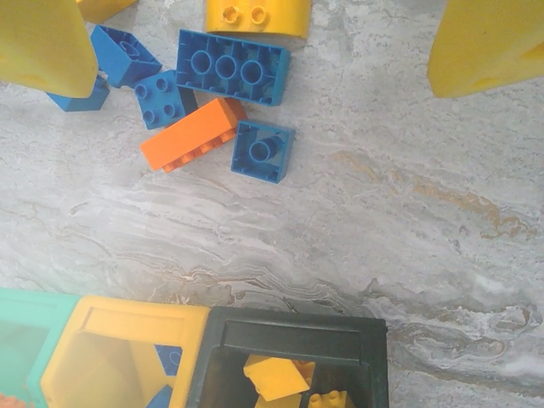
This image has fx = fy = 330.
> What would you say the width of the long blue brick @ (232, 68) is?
0.031 m
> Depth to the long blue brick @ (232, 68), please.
0.199 m
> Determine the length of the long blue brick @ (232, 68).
0.066 m
